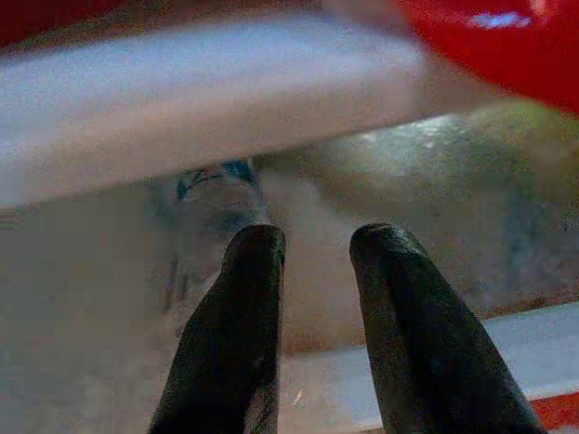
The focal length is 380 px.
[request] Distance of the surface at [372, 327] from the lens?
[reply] 7.8 cm
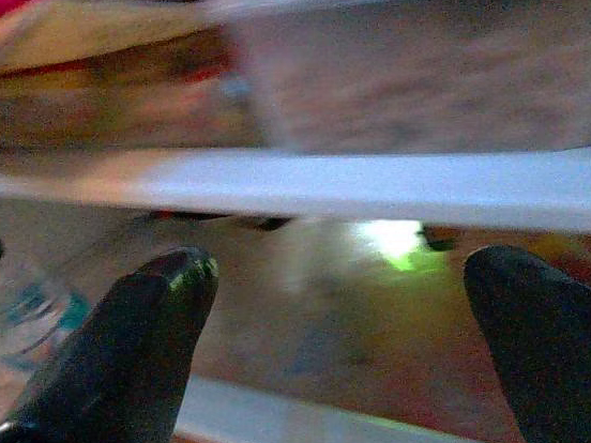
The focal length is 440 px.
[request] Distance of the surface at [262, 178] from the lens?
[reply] 12.8 cm
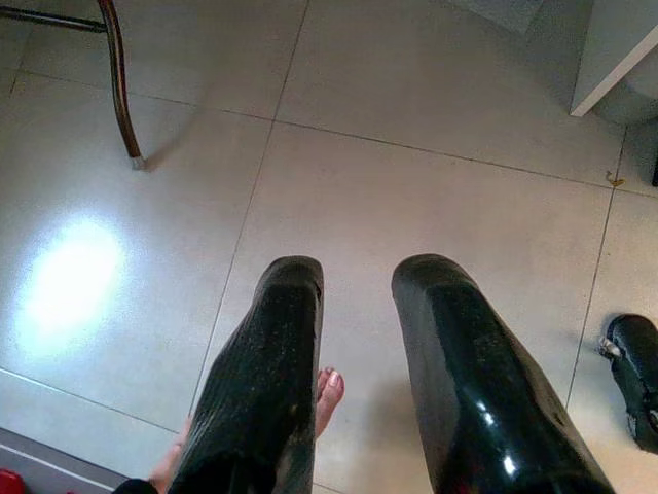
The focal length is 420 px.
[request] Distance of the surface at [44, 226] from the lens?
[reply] 78.5 cm
